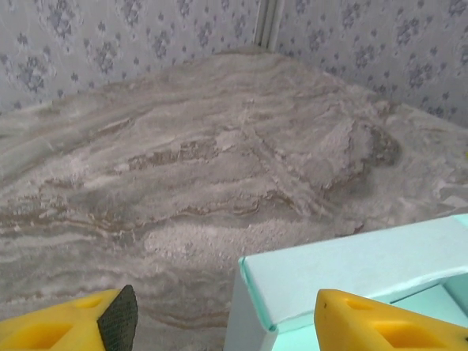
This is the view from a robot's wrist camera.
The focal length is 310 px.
Input: How far ahead of the fingertips is the paper box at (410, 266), measured along the gripper's pointing direction (inches)? Number only.
Output: 2.4
Input: Is the paper box found on the right side of the jaws from the camera's view? Yes or no?
Output: Yes
